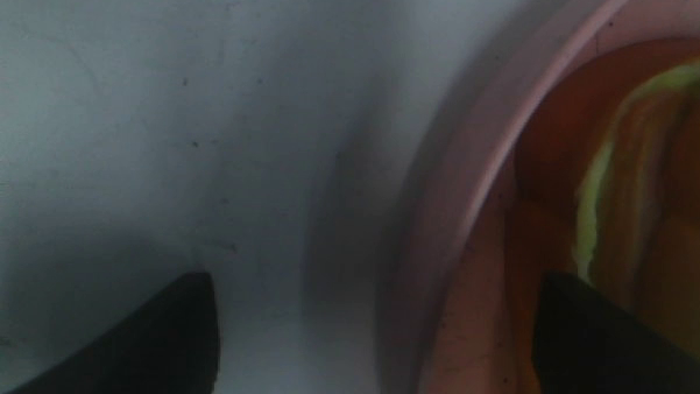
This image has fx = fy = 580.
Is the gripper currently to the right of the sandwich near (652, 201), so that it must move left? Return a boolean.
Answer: false
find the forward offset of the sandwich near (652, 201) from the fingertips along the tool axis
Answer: approximately 0.012 metres
